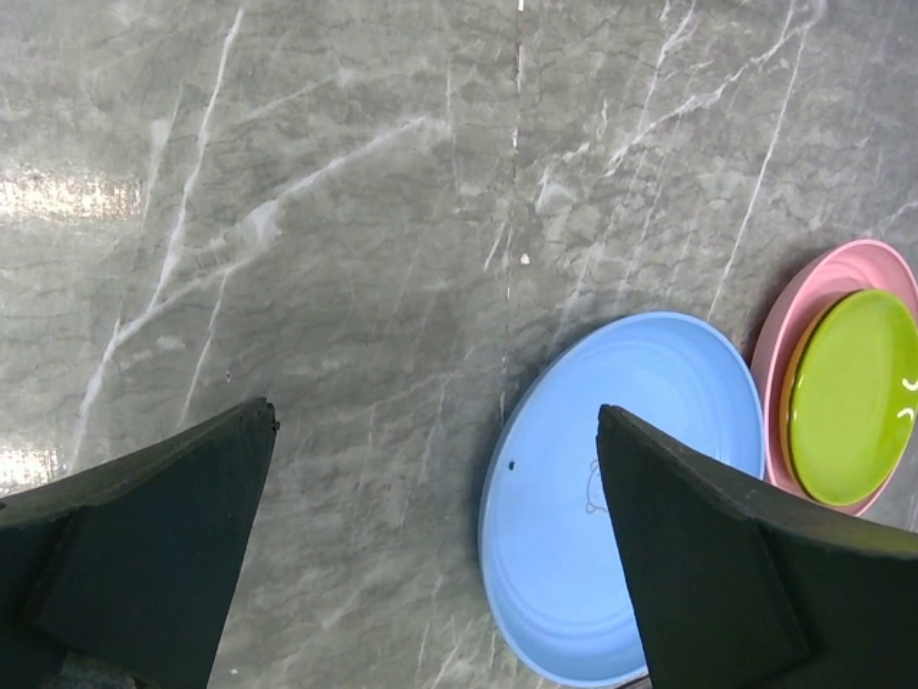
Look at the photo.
**gripper has to go left to reach the pink plate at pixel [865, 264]?**
no

**From the fingertips, how far forward (along the gripper axis) is the pink plate? Use centimetres.**
21.1 centimetres

